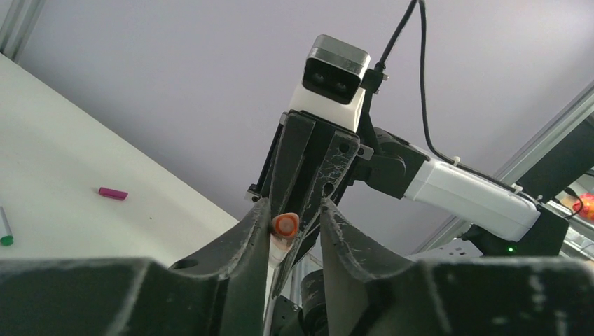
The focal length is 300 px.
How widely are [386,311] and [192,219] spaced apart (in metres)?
0.581

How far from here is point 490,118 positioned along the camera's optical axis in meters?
0.657

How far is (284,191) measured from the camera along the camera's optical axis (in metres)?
0.219

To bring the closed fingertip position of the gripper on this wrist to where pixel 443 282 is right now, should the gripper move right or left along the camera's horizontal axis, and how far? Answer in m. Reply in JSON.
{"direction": "right", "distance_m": 0.018}

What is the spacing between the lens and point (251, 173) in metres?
0.717

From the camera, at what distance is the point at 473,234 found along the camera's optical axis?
0.428m

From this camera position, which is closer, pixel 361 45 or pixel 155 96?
pixel 361 45

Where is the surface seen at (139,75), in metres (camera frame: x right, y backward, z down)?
(-0.349, -0.658, -0.205)

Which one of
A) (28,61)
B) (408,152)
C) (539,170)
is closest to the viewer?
(408,152)

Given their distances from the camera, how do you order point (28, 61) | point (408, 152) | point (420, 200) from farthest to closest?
point (28, 61) > point (420, 200) > point (408, 152)

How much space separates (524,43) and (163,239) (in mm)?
785

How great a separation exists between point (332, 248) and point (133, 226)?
1.548 feet

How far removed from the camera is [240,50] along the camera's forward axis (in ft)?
2.100

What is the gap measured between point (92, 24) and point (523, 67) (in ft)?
2.990

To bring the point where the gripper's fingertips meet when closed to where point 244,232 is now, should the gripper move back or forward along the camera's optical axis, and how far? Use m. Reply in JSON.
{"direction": "back", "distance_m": 0.050}

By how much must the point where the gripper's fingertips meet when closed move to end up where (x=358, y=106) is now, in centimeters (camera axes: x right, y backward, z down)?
(5.1, -9.8, -7.0)

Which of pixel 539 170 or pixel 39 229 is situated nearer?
pixel 39 229

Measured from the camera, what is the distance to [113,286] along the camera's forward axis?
0.108ft

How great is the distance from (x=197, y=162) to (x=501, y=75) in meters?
0.698

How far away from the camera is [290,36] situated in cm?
63.0

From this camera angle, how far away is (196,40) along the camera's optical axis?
2.085ft

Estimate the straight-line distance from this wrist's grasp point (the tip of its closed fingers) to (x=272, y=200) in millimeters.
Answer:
70

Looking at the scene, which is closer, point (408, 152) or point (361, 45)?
point (408, 152)

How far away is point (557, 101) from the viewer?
25.21 inches

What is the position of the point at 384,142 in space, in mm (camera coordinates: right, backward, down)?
(92, -325, -29)

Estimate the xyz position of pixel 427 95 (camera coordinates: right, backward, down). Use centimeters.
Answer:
(27.8, -64.6, -15.9)

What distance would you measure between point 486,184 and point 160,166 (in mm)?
600
